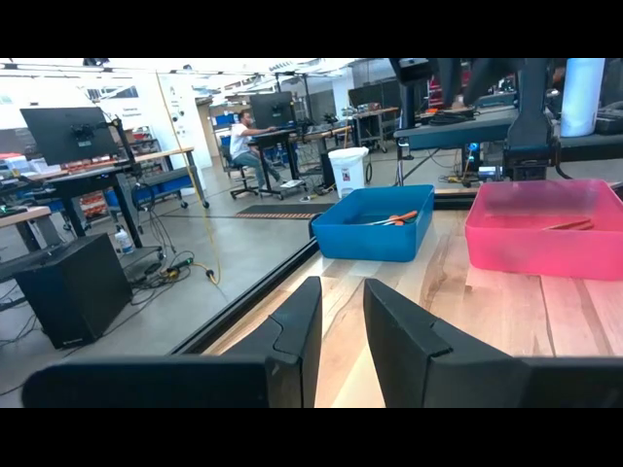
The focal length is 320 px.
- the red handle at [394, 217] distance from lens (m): 0.71
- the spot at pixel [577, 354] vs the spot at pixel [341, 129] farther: spot at pixel [341, 129]
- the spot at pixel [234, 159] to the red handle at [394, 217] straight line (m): 4.64
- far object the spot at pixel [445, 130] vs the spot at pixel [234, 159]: spot at pixel [234, 159]
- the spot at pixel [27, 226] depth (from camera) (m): 2.52
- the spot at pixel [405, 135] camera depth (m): 1.13
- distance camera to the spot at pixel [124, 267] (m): 2.84
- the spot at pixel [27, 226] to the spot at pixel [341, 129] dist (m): 4.16
